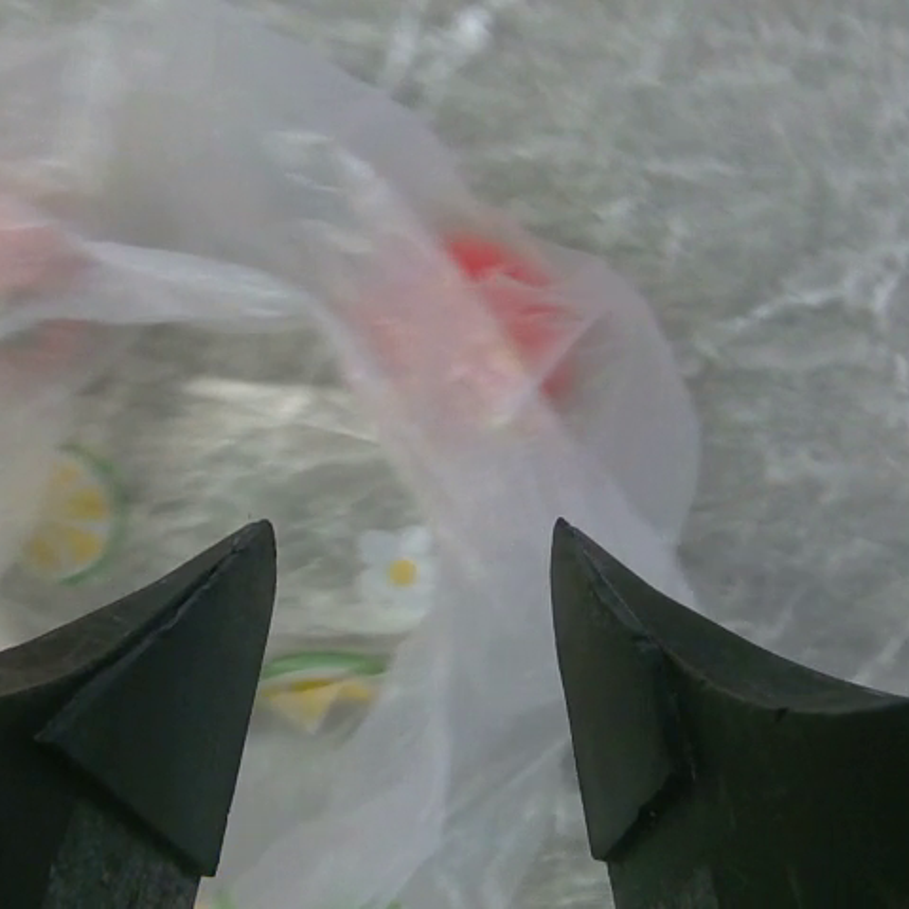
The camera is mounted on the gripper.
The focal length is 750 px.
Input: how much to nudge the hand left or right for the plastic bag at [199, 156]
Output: 10.1 centimetres to the left
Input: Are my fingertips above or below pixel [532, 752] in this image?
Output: above
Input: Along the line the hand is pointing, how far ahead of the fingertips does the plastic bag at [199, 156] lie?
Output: roughly 22.8 centimetres
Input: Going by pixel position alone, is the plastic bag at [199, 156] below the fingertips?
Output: no
